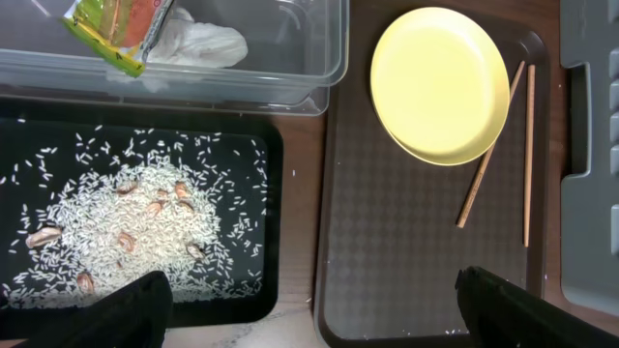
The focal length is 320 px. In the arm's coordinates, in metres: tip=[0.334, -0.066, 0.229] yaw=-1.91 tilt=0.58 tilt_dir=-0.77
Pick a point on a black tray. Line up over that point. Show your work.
Black tray: at (397, 249)
Going straight down, the gripper lands at: (250, 220)
Gap right in the picture: about 0.167 m
Gap up in the picture: about -0.034 m
Picture right, in the arm's axes = (cos(yaw), sin(yaw)) = (cos(-1.91), sin(-1.91)) = (-0.333, -0.943)
Picture up, in the arm's axes = (-sin(yaw), cos(yaw)) = (0.943, -0.333)
Move = gap right * picture right + gap up * picture up = 0.167 * (-0.333, -0.943) + (-0.034) * (0.943, -0.333) = (-0.088, -0.146) m
Target = tip + move = (0.334, -0.066) + (-0.088, -0.146) = (0.246, -0.212) m
Distance to move = sqrt((-0.088)^2 + (-0.146)^2) = 0.170 m
Lined up to begin with (within 0.02 m)? 0.170 >= 0.02, so no
